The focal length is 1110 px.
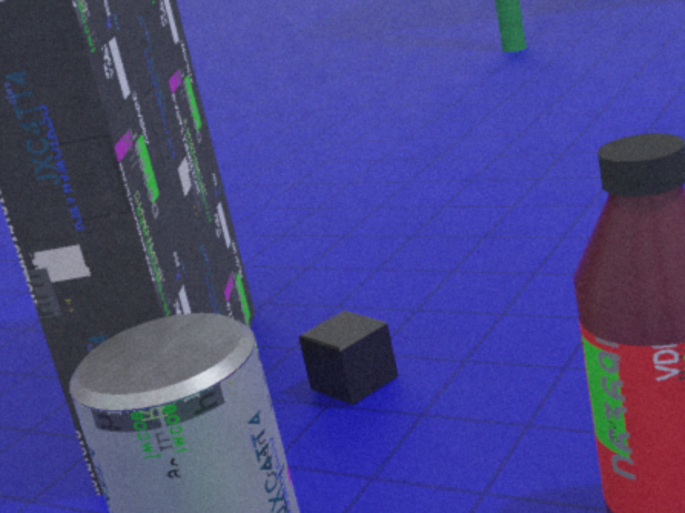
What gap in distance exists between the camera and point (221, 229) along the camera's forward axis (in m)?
0.672

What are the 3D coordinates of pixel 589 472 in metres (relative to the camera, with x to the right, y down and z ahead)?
(0.109, 0.095, 0.491)

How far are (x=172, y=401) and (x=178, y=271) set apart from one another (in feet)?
0.541

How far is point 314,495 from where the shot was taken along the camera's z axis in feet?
1.699

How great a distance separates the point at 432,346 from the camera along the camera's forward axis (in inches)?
24.95

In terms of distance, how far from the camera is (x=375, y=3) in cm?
179.8

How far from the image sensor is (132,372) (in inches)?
16.52

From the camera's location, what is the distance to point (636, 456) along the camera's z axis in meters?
0.413

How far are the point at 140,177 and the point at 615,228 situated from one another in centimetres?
23.0

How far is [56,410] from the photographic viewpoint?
25.77 inches

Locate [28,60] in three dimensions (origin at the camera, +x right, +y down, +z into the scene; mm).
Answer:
(-135, -84, 473)

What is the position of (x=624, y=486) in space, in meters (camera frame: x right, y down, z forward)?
(0.107, 0.087, 0.424)

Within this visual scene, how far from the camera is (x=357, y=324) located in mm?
597

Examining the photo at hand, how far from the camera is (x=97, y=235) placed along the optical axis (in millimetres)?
502
